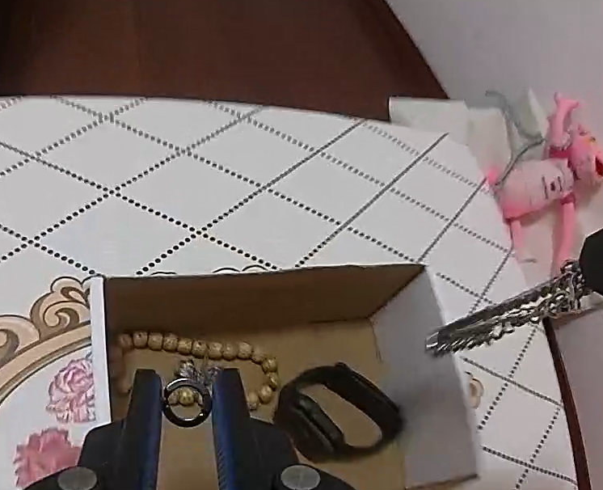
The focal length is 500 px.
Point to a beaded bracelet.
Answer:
(204,349)

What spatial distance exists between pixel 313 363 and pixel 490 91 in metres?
0.914

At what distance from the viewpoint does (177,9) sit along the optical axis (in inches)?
44.81

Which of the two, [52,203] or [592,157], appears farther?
[592,157]

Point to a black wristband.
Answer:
[341, 412]

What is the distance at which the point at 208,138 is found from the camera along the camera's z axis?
0.352 m

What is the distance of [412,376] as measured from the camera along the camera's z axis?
0.276 m

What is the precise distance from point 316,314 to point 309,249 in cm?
5.9

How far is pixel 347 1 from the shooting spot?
4.742 ft

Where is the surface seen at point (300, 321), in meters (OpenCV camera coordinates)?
(0.000, 0.044, 0.290)

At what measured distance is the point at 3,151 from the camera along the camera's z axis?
0.286 metres

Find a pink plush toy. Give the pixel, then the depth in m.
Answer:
(555, 178), 0.777 m

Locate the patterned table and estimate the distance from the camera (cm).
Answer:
(99,206), 29.2 cm

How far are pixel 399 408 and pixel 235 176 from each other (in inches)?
7.41

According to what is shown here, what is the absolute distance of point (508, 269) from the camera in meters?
0.398

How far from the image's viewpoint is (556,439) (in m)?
0.332

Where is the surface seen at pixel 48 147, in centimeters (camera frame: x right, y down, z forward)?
(-16.9, -6.8, 30.0)

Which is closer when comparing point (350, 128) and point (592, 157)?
point (350, 128)

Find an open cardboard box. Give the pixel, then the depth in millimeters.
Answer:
[415,391], 273 millimeters

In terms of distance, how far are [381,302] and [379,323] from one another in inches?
0.68

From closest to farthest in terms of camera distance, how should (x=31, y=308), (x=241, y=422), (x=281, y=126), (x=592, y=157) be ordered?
1. (x=241, y=422)
2. (x=31, y=308)
3. (x=281, y=126)
4. (x=592, y=157)

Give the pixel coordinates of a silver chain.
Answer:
(495,323)

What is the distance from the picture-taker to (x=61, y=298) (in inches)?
10.02
